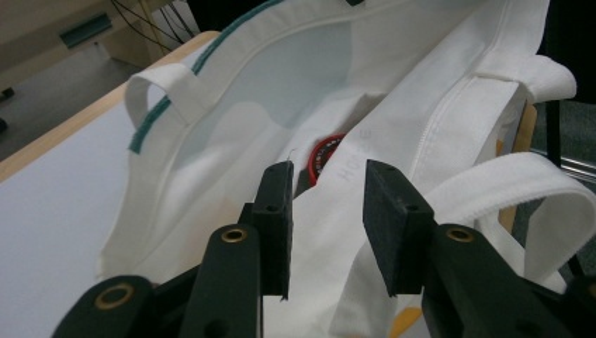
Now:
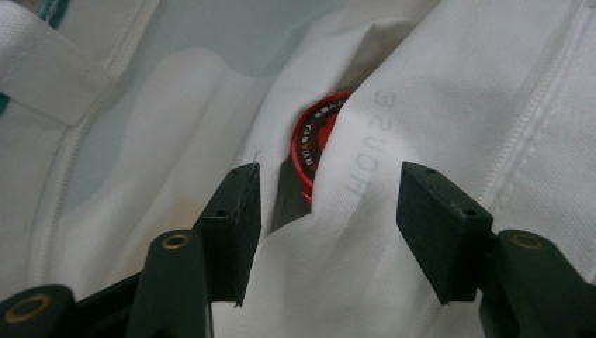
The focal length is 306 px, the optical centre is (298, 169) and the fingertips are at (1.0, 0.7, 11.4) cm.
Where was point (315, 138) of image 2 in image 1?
[325, 158]
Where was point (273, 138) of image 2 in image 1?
[300, 150]
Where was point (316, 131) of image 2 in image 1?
[326, 154]
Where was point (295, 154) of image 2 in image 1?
[311, 166]
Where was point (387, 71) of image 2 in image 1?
[367, 118]
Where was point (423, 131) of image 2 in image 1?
[386, 149]
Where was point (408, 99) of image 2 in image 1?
[377, 132]
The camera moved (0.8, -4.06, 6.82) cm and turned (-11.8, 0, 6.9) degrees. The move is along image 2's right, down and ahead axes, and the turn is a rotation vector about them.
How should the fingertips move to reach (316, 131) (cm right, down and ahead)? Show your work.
Same point in image 1: (326, 154)
Lens distortion: small
Without the rotation = (326, 154) rotated by (11.8, 0, -6.9) degrees = (321, 86)
Disparity in y = 86 - 131 = -45 px
Pixels from centre = 86 - 169 = -83 px
Depth = (focal length * move down - pixels from centre * move ahead) / disparity = (306 * (-4.06) - (-83) * 6.82) / (-45) = (-1242.36 - (-566.06)) / (-45) = -676.3 / (-45) = 15.0 cm
Right of the camera = (x - centre x) * depth / focal length = (316 - 298) * 15.0 / 306 = 0.9 cm
Down from the camera = (y - centre y) * depth / focal length = (131 - 169) * 15.0 / 306 = -1.9 cm
From the fingertips = (right, down, depth) - fingertips = (0.9, -1.9, 15.0) - (1.0, 0.7, 11.4) = (-0.1, -2.6, 3.6) cm
Between the fingers? no
